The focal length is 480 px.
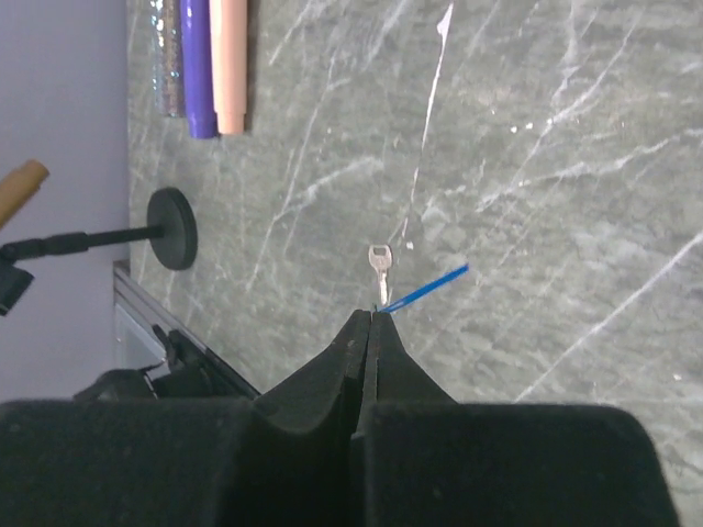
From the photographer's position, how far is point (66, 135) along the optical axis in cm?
68.5

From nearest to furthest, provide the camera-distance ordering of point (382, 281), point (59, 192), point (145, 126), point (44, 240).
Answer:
point (382, 281)
point (44, 240)
point (145, 126)
point (59, 192)

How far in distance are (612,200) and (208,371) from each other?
1.745 ft

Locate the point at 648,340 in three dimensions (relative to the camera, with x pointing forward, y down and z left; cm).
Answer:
(26.8, 4.6, -17.6)

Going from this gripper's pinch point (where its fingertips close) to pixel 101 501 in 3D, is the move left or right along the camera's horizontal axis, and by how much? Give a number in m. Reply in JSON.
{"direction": "left", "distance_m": 0.022}

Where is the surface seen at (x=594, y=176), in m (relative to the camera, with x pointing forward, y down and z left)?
(0.274, -0.052, -0.146)

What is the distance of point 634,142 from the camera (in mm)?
256

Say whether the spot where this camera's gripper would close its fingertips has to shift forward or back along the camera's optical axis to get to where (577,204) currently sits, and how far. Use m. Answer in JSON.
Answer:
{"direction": "forward", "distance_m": 0.135}

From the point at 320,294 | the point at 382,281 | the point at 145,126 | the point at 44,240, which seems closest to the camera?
the point at 382,281

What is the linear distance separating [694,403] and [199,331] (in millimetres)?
566

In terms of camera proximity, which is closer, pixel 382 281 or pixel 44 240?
pixel 382 281

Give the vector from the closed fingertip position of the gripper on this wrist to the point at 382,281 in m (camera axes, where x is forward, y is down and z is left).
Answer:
(0.260, -0.002, -0.021)

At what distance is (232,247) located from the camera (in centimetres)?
56.5

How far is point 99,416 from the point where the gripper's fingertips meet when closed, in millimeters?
117

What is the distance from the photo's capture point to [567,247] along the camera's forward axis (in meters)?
0.293

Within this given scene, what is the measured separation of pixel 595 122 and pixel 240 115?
0.343m

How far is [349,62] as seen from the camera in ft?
1.286

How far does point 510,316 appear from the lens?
12.98 inches

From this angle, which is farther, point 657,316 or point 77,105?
point 77,105

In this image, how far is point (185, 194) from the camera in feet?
2.035

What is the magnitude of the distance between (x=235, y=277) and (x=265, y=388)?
0.135m

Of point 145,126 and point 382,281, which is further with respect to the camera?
point 145,126

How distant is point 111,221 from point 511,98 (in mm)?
673

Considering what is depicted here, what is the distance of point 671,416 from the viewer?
26.6 cm

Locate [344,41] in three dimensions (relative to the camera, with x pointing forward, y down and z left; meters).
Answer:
(0.391, -0.183, 0.005)

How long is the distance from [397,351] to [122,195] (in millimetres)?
766

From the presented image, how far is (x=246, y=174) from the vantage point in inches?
20.40
